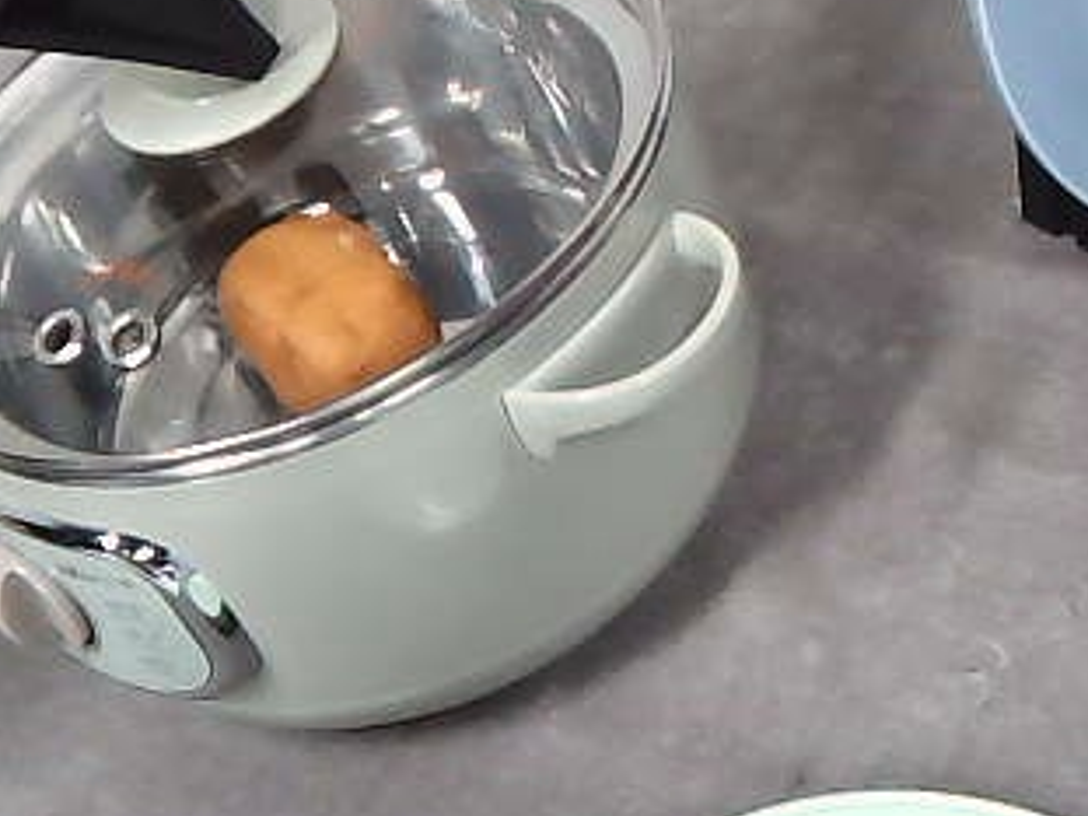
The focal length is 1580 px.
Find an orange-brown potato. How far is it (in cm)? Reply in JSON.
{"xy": [316, 299], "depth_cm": 47.1}
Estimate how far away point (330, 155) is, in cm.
52.5
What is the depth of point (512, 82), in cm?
49.5
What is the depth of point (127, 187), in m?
0.516
